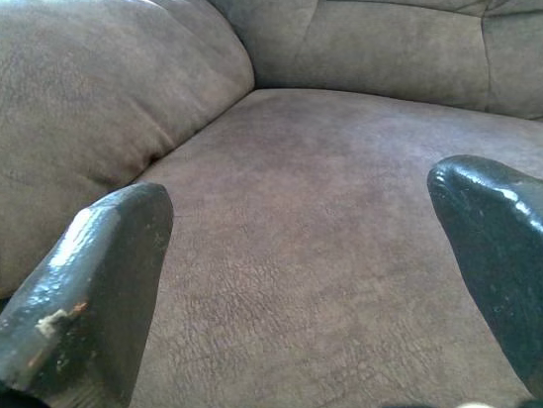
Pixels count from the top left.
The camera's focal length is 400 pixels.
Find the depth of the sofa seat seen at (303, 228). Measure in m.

0.285 m.

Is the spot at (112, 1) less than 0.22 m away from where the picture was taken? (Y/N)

N.

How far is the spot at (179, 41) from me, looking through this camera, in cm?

46.4 cm.

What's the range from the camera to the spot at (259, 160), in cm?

35.9 cm.

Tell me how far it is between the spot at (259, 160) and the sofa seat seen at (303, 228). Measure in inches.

3.9 in.

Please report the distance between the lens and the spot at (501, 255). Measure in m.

0.076 m.

